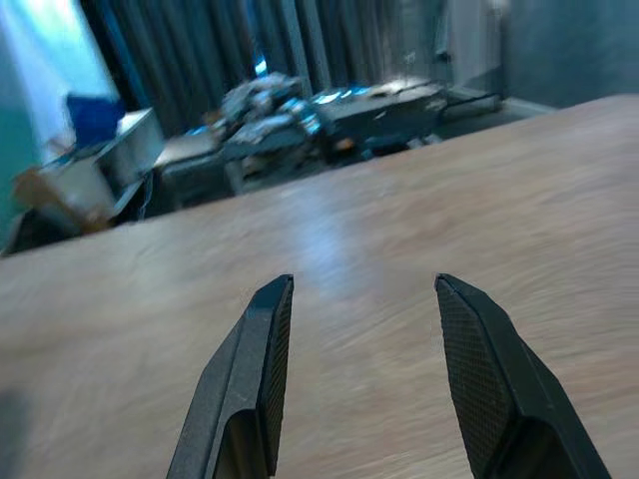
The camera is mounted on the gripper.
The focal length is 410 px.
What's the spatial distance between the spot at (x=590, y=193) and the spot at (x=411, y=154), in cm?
Looks like 23.9 centimetres.

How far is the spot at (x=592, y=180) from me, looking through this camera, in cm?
Estimated at 39.7 centimetres.

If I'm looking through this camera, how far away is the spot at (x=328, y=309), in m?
Approximately 0.305 metres.

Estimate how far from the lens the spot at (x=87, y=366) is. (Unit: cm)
30.6 centimetres from the camera.

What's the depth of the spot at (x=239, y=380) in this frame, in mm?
That's 70 millimetres.

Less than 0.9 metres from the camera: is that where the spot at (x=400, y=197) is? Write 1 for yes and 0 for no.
1

